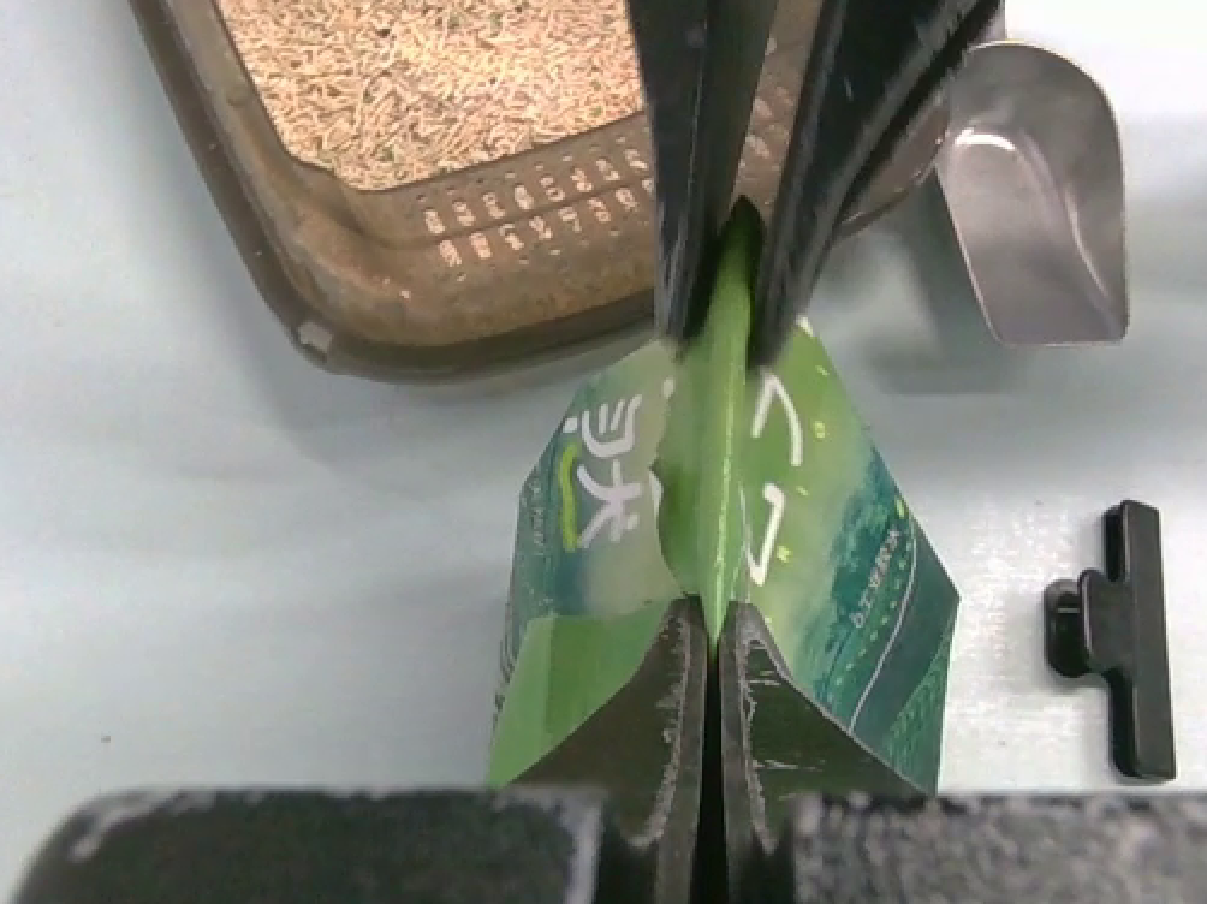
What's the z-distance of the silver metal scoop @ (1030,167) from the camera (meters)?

0.409

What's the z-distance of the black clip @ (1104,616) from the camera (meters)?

0.333

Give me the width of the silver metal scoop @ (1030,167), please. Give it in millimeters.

73

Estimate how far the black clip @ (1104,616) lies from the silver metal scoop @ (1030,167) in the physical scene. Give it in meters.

0.202

